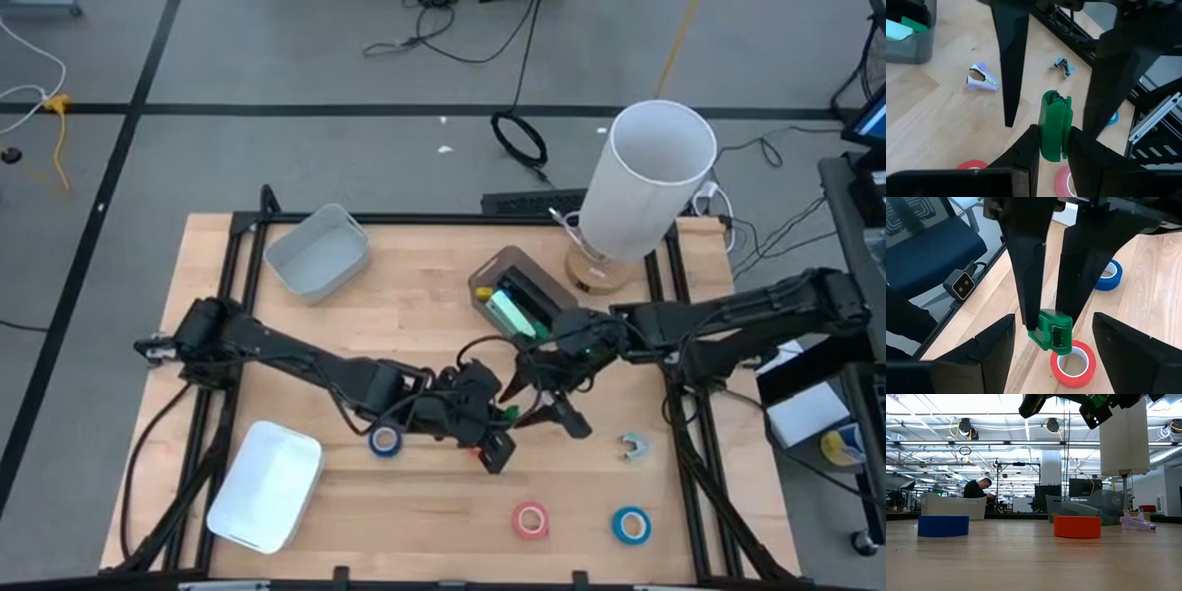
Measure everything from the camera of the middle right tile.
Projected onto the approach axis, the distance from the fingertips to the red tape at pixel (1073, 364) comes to 13.0 cm.
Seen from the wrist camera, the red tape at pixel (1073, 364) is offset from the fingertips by 4.6 cm right.
